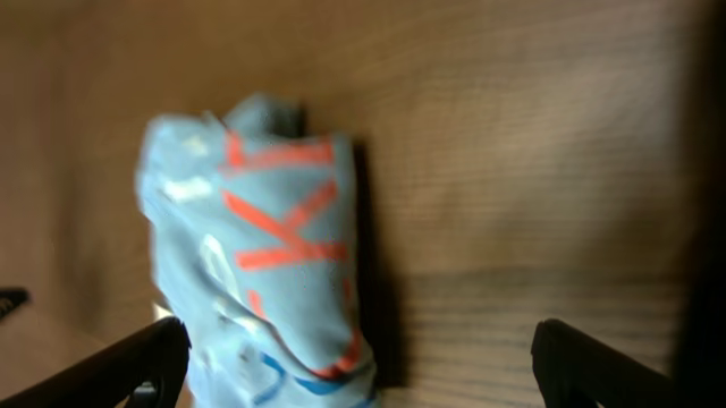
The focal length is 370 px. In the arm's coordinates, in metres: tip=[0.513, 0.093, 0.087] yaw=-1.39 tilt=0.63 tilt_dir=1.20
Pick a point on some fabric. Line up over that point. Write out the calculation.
Fabric: at (245, 187)
Going straight down, the gripper lands at: (463, 259)
Offset right in the picture ~ -0.090 m
Offset up in the picture ~ 0.033 m
Picture right, in the arm's axes = (cos(yaw), sin(yaw)) = (cos(-1.39), sin(-1.39)) = (0.180, -0.984)
Picture up, in the arm's axes = (-sin(yaw), cos(yaw)) = (0.984, 0.180)
Move = offset right * picture right + offset up * picture up = -0.090 * (0.180, -0.984) + 0.033 * (0.984, 0.180) = (0.016, 0.095) m
Target = tip + move = (0.513, 0.093) + (0.016, 0.095) = (0.529, 0.188) m
Distance to move = sqrt(0.016**2 + 0.095**2) = 0.096 m
Lined up before the move (within 0.02 m)? 0.096 >= 0.02, so no
